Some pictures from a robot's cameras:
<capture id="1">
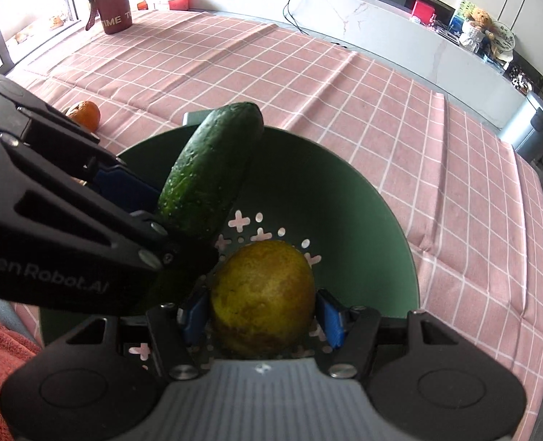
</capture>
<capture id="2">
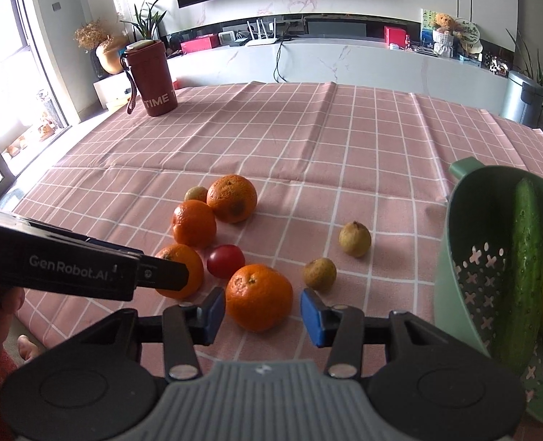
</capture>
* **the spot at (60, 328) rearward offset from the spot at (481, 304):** 2.5cm
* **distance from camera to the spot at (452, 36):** 108.4cm
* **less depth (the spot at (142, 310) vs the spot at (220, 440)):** The spot at (220, 440)
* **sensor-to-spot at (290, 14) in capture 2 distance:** 143.6cm
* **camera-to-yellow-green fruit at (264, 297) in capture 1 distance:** 11.5cm
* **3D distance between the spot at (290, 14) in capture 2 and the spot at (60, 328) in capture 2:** 197.7cm
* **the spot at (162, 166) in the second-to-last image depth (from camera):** 16.1cm
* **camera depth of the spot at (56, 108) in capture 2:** 191.7cm
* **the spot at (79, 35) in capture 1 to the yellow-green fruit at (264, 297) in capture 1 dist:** 76.6cm
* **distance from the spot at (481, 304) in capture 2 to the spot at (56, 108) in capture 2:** 316.0cm
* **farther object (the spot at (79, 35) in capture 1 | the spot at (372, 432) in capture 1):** The spot at (79, 35) in capture 1
